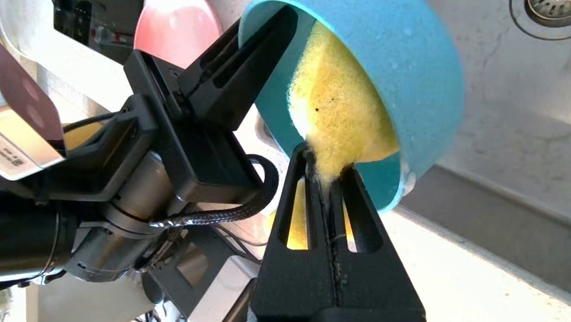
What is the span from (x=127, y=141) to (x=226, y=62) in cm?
6.4

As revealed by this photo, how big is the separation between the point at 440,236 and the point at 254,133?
256 millimetres

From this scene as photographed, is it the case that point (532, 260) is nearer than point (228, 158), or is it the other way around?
point (228, 158)

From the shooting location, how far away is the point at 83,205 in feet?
0.61

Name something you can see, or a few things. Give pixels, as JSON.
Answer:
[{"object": "yellow sponge", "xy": [338, 115]}]

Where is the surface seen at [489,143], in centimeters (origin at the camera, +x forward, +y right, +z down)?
(46.7, 29.5, -2.6)

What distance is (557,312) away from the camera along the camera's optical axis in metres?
0.28

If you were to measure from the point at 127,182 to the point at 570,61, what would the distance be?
521mm

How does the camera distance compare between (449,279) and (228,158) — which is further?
(449,279)

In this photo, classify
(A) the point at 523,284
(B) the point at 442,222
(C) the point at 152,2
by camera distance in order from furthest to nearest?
1. (C) the point at 152,2
2. (B) the point at 442,222
3. (A) the point at 523,284

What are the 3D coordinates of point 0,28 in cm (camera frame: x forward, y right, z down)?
(89.6, -77.3, -35.8)

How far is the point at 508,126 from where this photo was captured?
453 mm

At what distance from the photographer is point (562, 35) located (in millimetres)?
408

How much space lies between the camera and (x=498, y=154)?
1.515 ft

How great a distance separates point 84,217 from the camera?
186mm

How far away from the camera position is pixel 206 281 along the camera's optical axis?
53.3 cm

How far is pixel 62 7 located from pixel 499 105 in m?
0.83

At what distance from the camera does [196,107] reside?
0.17 meters
